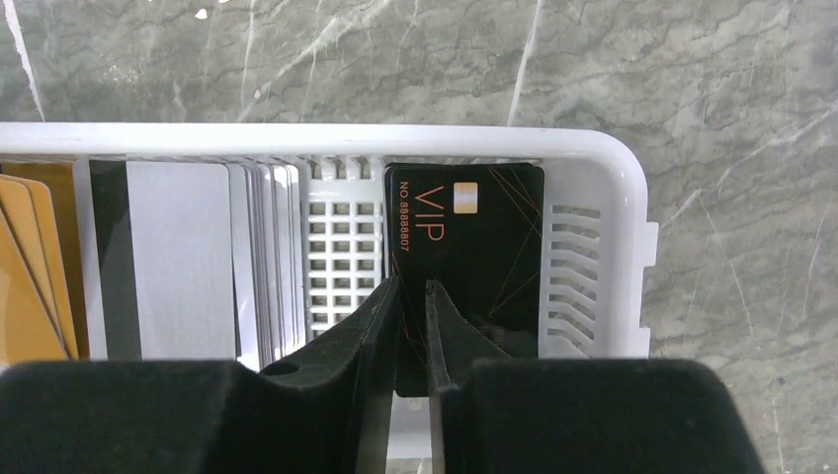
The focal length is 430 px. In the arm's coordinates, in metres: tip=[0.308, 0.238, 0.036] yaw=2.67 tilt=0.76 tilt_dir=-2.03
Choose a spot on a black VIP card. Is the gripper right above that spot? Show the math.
Black VIP card: pixel (484, 257)
Going straight down, the gripper lands at: (410, 288)
Offset right in the image ≈ 0.024 m
Offset up in the image ≈ 0.012 m
Image right, in the arm's axes = (cos(yaw), sin(yaw)) = (cos(2.67), sin(2.67)) = (-0.891, 0.454)
Image up, in the arm's axes = (-sin(yaw), cos(yaw)) = (-0.454, -0.891)
Move = offset right × image right + offset up × image up = 0.024 × (-0.891, 0.454) + 0.012 × (-0.454, -0.891) = (-0.027, 0.000) m
Target = tip + move = (0.308, 0.238) + (-0.027, 0.000) = (0.281, 0.238) m
Distance to move = √((-0.027)² + 0.000²) = 0.027 m
Lined up (within 0.02 m)? 0.027 ≥ 0.02, so no
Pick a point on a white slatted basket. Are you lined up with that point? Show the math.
White slatted basket: pixel (613, 148)
Going straight down, the gripper lands at: (410, 288)
Offset right in the image ≈ 0.061 m
Offset up in the image ≈ 0.047 m
Image right, in the arm's axes = (cos(yaw), sin(yaw)) = (cos(2.67), sin(2.67)) = (-0.891, 0.454)
Image up, in the arm's axes = (-sin(yaw), cos(yaw)) = (-0.454, -0.891)
Move = offset right × image right + offset up × image up = 0.061 × (-0.891, 0.454) + 0.047 × (-0.454, -0.891) = (-0.076, -0.014) m
Target = tip + move = (0.308, 0.238) + (-0.076, -0.014) = (0.232, 0.224) m
Distance to move = √((-0.076)² + (-0.014)²) = 0.077 m
Lined up (within 0.02 m)? 0.077 ≥ 0.02, so no
